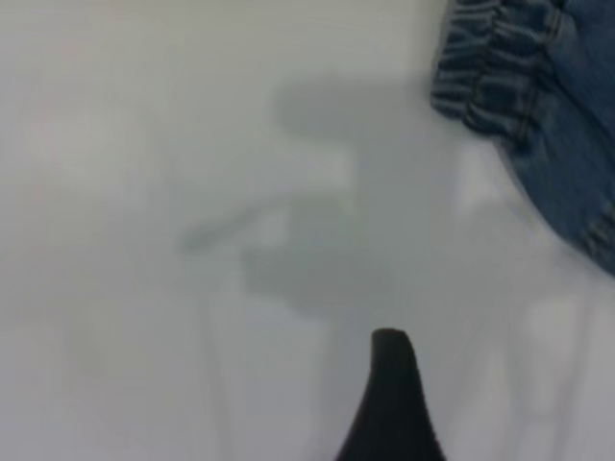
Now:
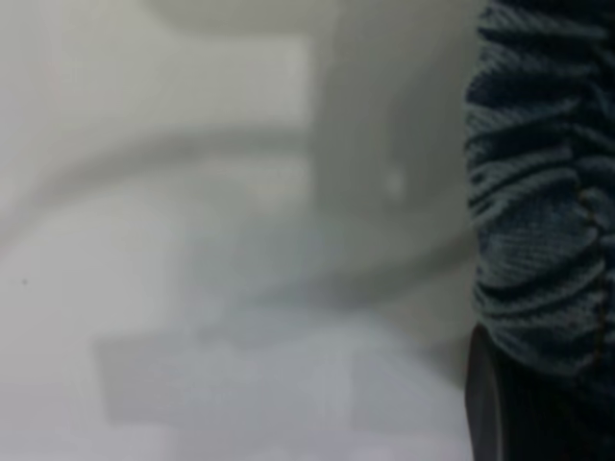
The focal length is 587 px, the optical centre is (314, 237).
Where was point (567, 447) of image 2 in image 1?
on the gripper
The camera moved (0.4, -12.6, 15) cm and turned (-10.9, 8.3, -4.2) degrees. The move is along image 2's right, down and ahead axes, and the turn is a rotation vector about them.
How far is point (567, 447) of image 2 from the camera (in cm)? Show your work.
In image 1: it moves with the camera, so can't triangulate
Depth by eye: about 8.6 cm
